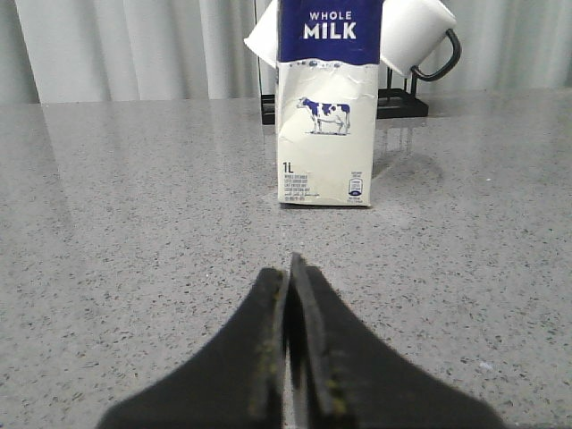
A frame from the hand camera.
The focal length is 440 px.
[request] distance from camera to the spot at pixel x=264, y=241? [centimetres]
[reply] 30.8
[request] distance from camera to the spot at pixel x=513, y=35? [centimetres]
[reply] 72.1
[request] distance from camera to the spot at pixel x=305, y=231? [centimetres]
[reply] 31.9
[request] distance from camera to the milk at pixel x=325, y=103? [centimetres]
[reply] 31.3
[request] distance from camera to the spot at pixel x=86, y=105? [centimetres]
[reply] 73.0
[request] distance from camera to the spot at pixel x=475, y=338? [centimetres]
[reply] 21.7
